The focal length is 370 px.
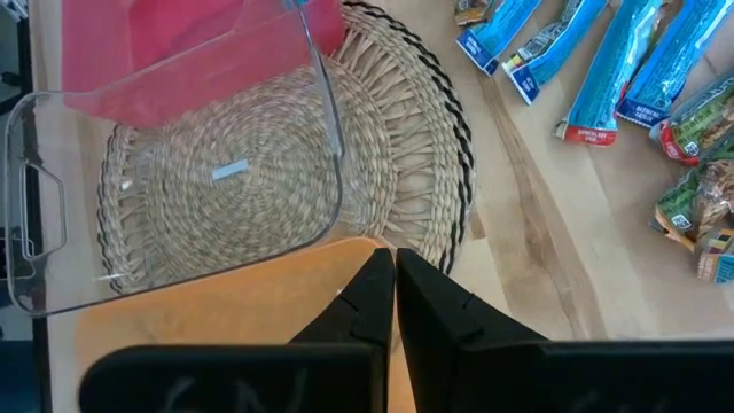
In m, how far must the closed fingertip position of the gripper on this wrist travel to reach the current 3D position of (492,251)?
0.192

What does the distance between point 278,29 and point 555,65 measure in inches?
8.18

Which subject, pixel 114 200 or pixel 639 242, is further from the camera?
pixel 114 200

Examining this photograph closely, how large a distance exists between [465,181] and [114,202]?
34.7cm

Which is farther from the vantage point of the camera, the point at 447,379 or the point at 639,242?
the point at 639,242

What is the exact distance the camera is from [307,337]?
6.1cm

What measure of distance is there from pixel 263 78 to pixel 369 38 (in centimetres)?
10.4

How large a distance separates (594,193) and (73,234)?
1.614ft

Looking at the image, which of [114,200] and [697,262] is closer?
[697,262]

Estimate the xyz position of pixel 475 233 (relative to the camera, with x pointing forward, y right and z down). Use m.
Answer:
(0.285, 0.085, 0.023)

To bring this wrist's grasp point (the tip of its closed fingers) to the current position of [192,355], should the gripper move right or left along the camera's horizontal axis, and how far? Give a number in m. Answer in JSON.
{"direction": "left", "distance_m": 0.026}

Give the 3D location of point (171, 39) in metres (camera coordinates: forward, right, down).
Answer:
(0.393, -0.205, -0.174)

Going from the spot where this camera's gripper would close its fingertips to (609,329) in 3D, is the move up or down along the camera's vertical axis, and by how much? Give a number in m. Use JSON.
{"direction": "down", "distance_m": 0.068}

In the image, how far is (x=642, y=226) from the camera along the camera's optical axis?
0.840ft

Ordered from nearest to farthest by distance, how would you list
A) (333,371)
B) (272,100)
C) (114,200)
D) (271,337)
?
1. (333,371)
2. (271,337)
3. (272,100)
4. (114,200)

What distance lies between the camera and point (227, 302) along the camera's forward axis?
1.074ft

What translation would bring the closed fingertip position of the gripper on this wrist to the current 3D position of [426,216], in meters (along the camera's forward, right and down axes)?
(0.185, 0.038, -0.009)

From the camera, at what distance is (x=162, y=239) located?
357mm

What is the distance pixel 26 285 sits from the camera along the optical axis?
0.385m

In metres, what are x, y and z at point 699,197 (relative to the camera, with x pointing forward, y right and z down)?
(0.231, 0.209, -0.003)

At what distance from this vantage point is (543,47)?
26.8cm

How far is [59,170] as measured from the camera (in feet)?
1.355

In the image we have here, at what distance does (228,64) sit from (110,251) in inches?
8.94

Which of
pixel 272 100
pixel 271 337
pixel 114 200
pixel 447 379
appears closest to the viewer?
pixel 447 379

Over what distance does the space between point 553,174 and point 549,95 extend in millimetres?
62

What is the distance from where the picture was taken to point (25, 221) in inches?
16.13

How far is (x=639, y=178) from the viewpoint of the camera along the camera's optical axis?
0.261 m
